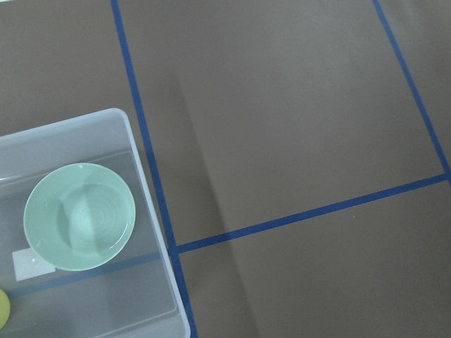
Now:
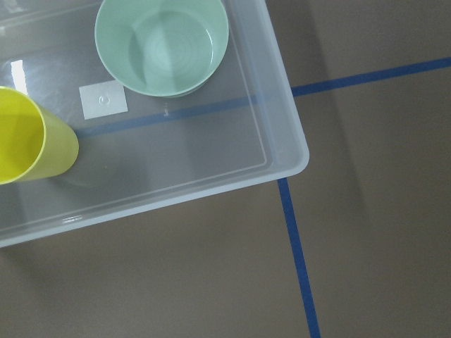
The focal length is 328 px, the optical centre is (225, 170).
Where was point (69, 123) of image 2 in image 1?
[2, 286]
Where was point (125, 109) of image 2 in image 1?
[53, 270]
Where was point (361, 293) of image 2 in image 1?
out of view
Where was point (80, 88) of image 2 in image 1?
[13, 253]
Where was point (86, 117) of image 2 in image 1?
[17, 279]
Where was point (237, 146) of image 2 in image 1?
[151, 296]
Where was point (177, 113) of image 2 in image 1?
[99, 270]
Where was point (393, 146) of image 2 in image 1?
[280, 285]
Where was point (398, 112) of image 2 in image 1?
[283, 255]
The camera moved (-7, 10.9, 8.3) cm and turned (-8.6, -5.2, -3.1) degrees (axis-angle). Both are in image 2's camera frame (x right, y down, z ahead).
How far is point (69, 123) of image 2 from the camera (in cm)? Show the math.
In image 1: (2, 286)
Lens distortion: small
Without the rotation = (2, 286) rotated by (8.6, 5.2, 3.1) degrees = (46, 218)
Disparity in y = 218 − 123 = 95 px
Pixels from centre = 218 − 170 = 48 px
Depth = (focal length × move down − pixels from centre × move ahead) ÷ disparity = (328 × 10.9 − 48 × 8.3) ÷ 95 = (3575.2 − 398.4) ÷ 95 = 3176.8 ÷ 95 = 33.4 cm
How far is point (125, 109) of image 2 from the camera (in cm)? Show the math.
In image 1: (53, 270)
Lens distortion: small
Without the rotation = (53, 270) rotated by (8.6, 5.2, 3.1) degrees = (90, 207)
Disparity in y = 207 − 109 = 98 px
Pixels from centre = 207 − 170 = 37 px
Depth = (focal length × move down − pixels from centre × move ahead) ÷ disparity = (328 × 10.9 − 37 × 8.3) ÷ 98 = (3575.2 − 307.1) ÷ 98 = 3268.1 ÷ 98 = 33.3 cm
